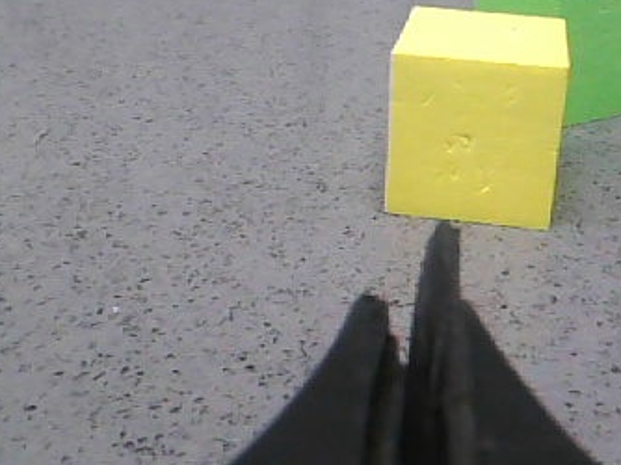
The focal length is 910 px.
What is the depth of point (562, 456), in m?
0.082
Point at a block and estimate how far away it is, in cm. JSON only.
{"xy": [480, 80], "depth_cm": 30.7}
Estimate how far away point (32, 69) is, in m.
0.452
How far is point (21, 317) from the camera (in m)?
0.266
